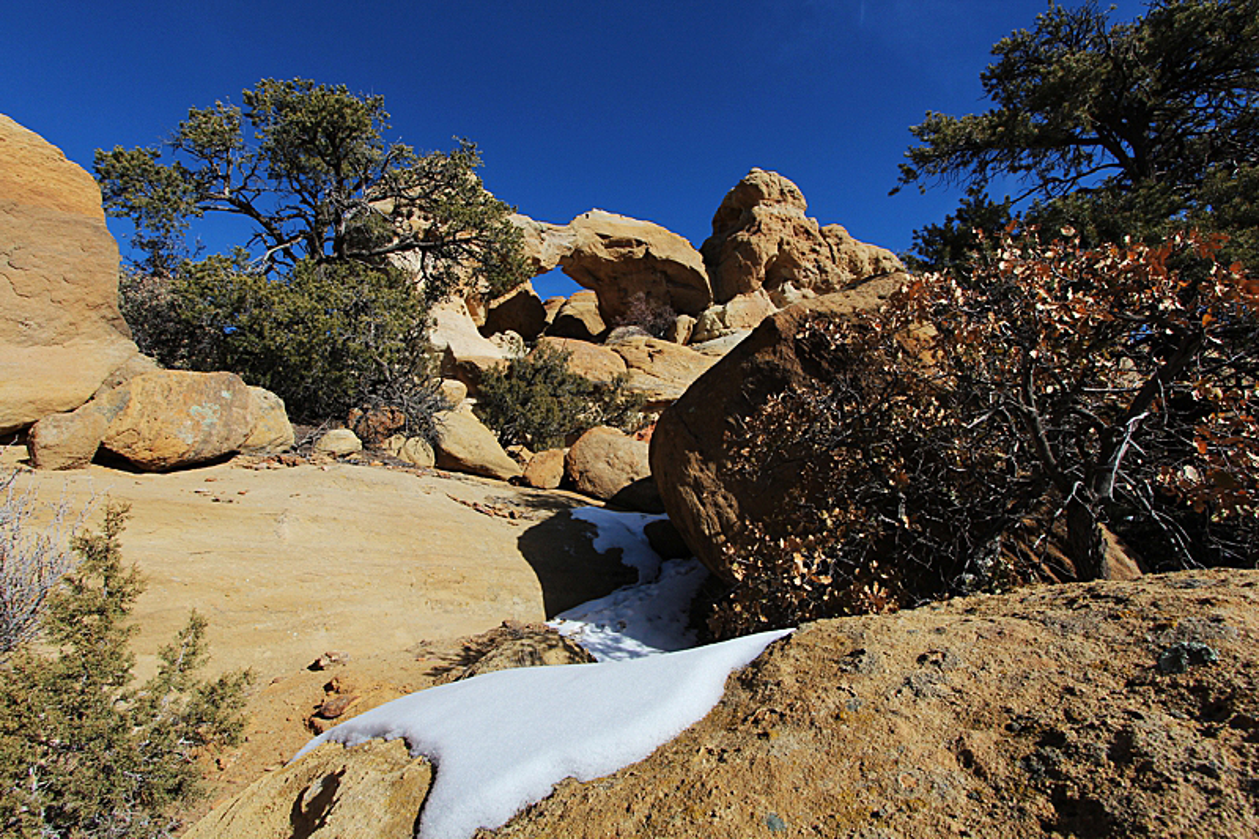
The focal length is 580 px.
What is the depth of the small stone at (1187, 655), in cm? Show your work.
Edge pixels: (1157, 667), (1214, 649)
Real size: about 13.6 cm
Size in pixels = sqrt((1214 - 1157)^2 + (667 - 649)^2) = 60 px
Distance from the camera = focal length * real size / size in pixels = 580 * 13.6 / 60 = 131.5 cm
